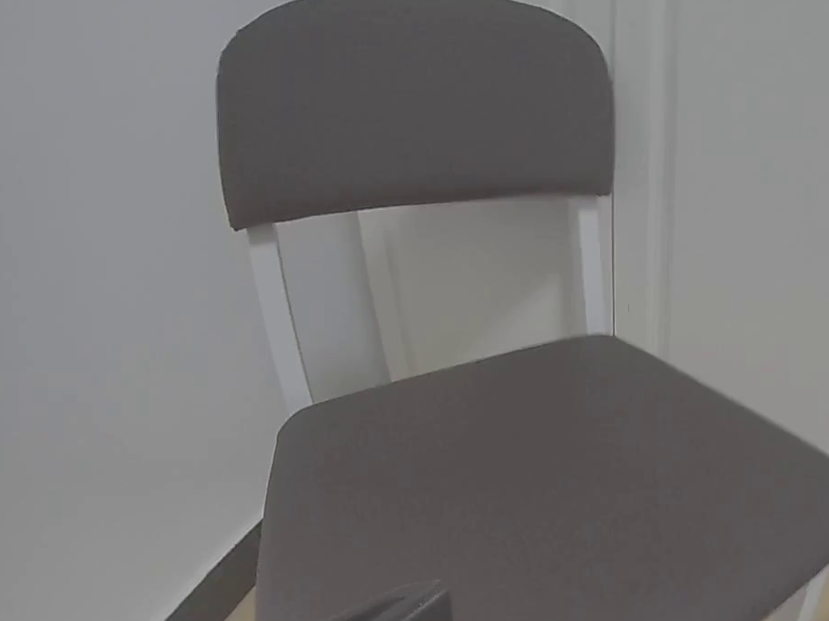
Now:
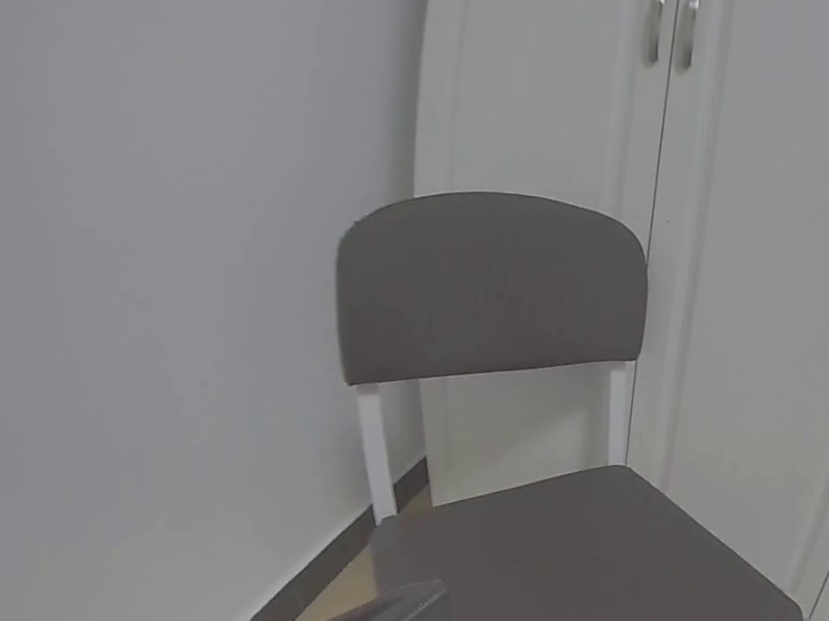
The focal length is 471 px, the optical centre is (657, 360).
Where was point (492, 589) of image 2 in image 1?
[409, 473]
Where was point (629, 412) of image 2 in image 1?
[609, 269]
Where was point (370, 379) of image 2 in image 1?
[260, 219]
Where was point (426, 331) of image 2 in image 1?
[324, 149]
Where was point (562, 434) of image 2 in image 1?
[536, 308]
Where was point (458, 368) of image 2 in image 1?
[371, 197]
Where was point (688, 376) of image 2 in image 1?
[678, 217]
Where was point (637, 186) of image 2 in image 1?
out of view
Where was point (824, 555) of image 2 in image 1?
out of view
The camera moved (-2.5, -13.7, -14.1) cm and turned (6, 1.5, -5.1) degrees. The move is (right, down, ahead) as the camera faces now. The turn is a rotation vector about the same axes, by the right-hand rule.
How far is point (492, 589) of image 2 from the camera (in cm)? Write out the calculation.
Match in image 1: (409, 473)
Lens distortion: too large to triangulate
Depth by eye ≈ 43.3 cm
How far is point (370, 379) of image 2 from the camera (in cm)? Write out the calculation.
Match in image 1: (260, 219)
Lens distortion: too large to triangulate
Depth by eye ≈ 45.8 cm
